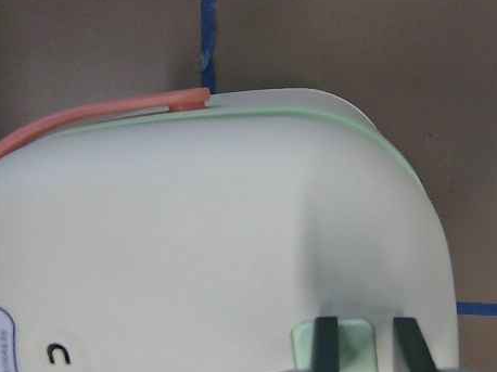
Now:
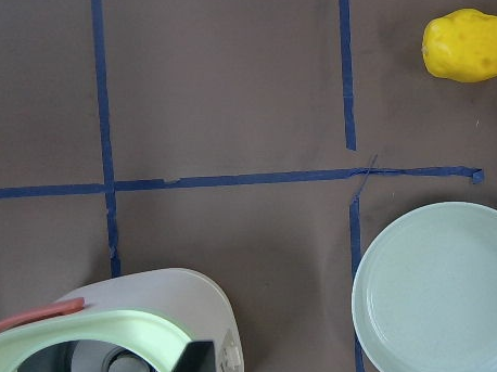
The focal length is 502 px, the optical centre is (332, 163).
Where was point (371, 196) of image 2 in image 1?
out of view
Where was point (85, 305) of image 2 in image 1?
[208, 104]
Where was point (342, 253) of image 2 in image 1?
out of view
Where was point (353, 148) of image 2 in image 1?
out of view
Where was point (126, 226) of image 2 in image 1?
[229, 21]
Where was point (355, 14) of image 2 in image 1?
out of view
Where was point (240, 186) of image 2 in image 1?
out of view
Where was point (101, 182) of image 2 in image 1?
out of view
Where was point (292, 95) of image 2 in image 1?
out of view
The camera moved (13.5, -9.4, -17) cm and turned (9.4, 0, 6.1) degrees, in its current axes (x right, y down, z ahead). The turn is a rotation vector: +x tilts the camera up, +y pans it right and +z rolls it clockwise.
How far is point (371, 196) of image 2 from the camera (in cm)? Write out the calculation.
In image 1: out of view, so can't triangulate
Depth by eye: about 51.0 cm
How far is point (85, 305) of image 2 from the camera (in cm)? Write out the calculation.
In image 1: (208, 104)
Lens distortion: small
Without the rotation = (208, 104) rotated by (-9.4, 0, -6.1) degrees = (207, 200)
Parallax in x = 207 - 85 = 122 px
Pixels from centre = 207 - 332 = -125 px
Depth = (focal length * move right - pixels from centre * move ahead) / parallax = (502 * 13.5 - (-125) * (-17)) / 122 = (6777 - 2125) / 122 = 4652 / 122 = 38.1 cm
